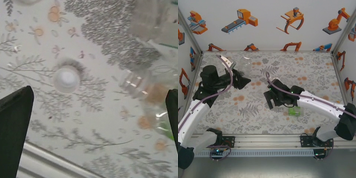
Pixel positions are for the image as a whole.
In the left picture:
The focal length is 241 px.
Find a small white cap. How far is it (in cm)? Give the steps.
Location: (68, 79)
Edge pixels: (67, 65), (67, 93)
Apparent span = 93 - 65 = 28 px
True span ≈ 3.3 cm
Distance = focal length * true span / apparent span = 241 * 3.3 / 28 = 28.4 cm
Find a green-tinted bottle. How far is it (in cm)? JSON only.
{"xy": [155, 90], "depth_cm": 27.7}
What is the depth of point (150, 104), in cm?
28.3
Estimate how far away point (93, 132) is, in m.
0.300
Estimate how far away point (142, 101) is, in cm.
28.3
